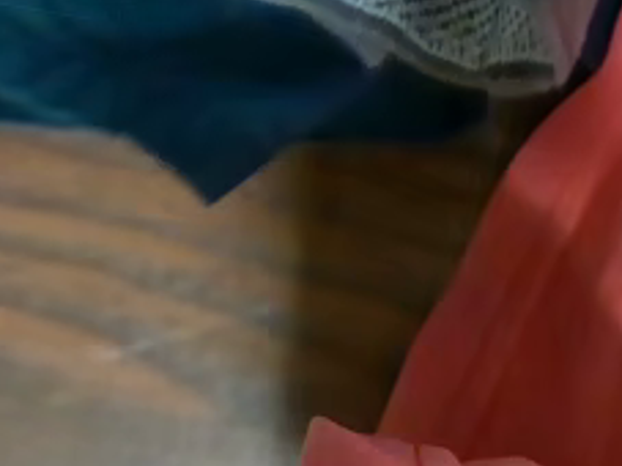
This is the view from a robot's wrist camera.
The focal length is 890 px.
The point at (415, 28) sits 11.0 centimeters from the camera.
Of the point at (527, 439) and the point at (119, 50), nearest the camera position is the point at (119, 50).
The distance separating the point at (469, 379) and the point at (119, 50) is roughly 9.1 centimeters.
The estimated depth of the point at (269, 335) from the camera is 18.5 centimeters.
